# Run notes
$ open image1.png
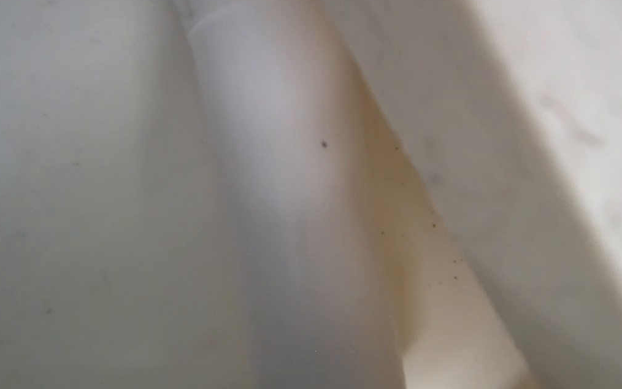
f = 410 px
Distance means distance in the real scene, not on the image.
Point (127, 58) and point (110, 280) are 5cm apart.
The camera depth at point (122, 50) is 11cm.
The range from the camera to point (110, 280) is 11cm.
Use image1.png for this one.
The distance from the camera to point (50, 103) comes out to 10cm.
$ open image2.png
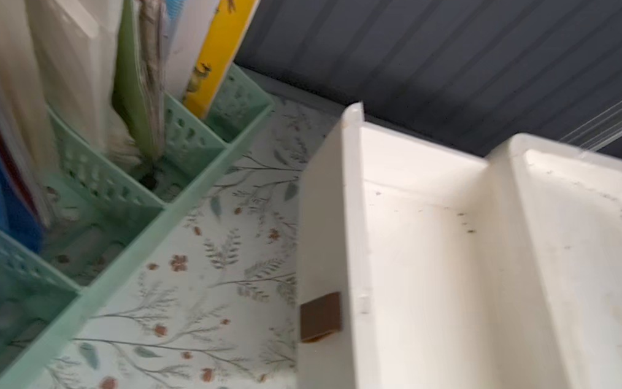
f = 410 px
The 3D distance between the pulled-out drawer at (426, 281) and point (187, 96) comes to 30cm.
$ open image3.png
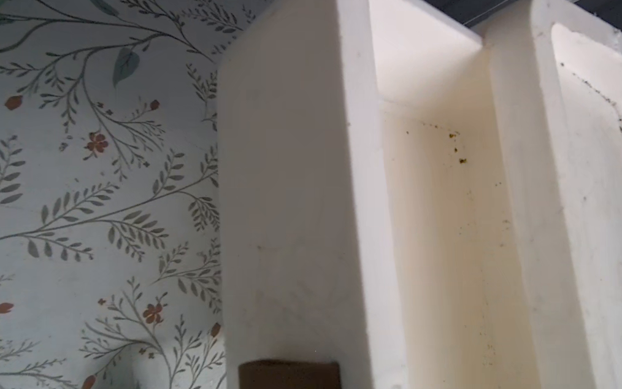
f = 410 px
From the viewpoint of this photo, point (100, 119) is 29cm away.
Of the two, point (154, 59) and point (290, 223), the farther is point (154, 59).
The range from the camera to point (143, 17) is 33cm.
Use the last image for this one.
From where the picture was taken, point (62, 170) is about 27cm away.
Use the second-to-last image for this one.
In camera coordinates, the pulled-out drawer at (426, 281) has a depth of 32cm.
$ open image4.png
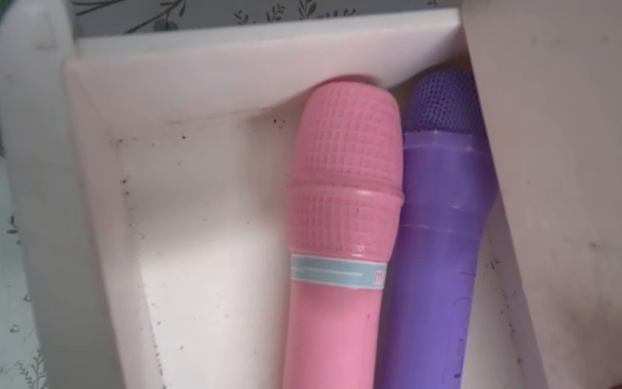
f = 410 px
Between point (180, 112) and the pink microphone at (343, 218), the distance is 7cm.
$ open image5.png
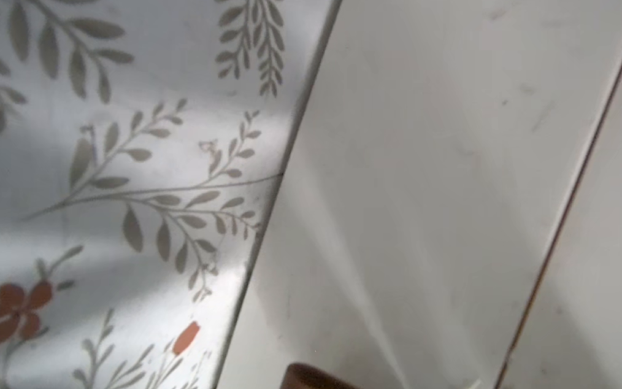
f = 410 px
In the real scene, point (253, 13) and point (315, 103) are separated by 3cm, point to point.
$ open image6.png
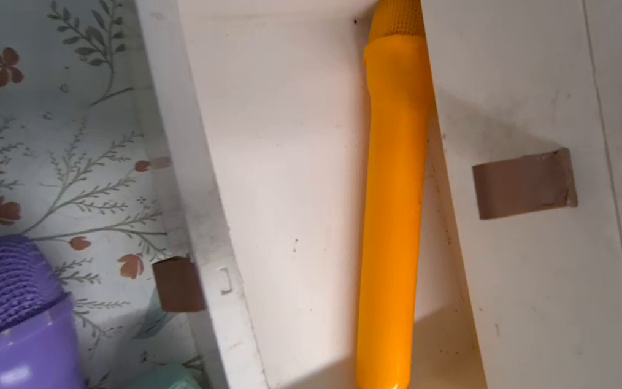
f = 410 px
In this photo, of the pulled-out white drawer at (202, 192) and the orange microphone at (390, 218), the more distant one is the orange microphone.
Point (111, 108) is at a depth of 21cm.
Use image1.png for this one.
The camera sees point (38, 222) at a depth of 10cm.
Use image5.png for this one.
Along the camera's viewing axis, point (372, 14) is 12cm out.
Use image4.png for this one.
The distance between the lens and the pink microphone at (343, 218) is 14cm.
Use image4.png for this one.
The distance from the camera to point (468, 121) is 15cm.
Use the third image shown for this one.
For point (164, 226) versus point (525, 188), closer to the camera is point (525, 188).
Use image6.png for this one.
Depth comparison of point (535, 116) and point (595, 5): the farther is point (535, 116).
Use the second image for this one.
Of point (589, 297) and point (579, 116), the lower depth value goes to point (589, 297).
